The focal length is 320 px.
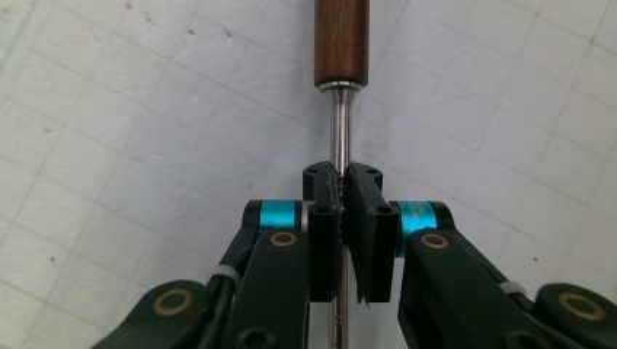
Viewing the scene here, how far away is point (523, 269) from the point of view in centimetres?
11.8

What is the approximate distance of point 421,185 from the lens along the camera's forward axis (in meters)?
0.119

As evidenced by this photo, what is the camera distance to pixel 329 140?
11.9 centimetres

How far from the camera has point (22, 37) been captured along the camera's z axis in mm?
117

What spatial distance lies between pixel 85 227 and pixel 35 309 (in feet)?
0.110

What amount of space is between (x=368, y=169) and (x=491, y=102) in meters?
0.065

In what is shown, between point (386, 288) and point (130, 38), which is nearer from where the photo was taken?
point (386, 288)

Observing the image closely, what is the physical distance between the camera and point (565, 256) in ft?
0.390

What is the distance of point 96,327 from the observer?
0.374 feet

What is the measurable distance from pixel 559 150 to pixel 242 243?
124 mm

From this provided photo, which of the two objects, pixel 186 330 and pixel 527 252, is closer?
pixel 186 330

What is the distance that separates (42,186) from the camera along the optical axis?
0.379ft

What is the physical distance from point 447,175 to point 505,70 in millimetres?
47

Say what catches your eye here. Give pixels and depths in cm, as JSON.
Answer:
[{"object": "thin metal shaft", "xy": [339, 124], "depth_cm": 9.6}, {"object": "handle", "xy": [342, 44], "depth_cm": 8.5}]

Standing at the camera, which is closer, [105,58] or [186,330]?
[186,330]

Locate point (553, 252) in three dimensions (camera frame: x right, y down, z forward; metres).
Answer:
(0.093, 0.030, 0.119)

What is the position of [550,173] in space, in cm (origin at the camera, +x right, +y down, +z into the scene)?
(9.3, 0.0, 12.0)

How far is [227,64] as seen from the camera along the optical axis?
11.9cm
